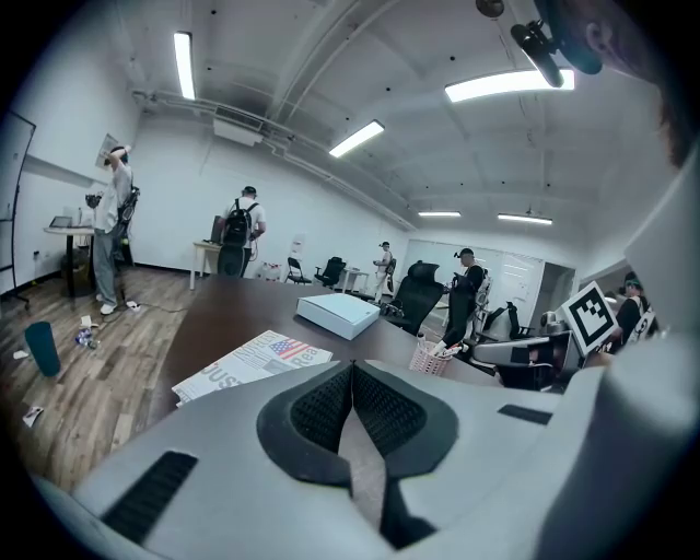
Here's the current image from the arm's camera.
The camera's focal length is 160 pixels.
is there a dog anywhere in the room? no, there's no dog in view
From where this photo was taken, how far away is the point at [407, 130]? About 2.45 m
Straight-line distance, the point at [407, 130] to the point at pixel [426, 358]? About 3.83 m
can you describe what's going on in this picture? it's a wide fisheye view of a white-walled room with a wood-look floor and long ceiling lights. a dark table up front holds a light blue box, a printed paper and a basket of items, with the gripper's black jaws right in front. several people are standing around further back near desks and chairs, and some litter is scattered on the floor to the left.
Say which is nearer to the lens: the point at [462, 153] or the point at [405, 151]. The point at [462, 153]
Is the distance from the camera to the point at [258, 229] smaller than the distance from the camera to the point at pixel [426, 358]? (yes/no) No
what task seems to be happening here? it looks like someone is using a gripper around the items on a dark table, though the exact task isn't clear.
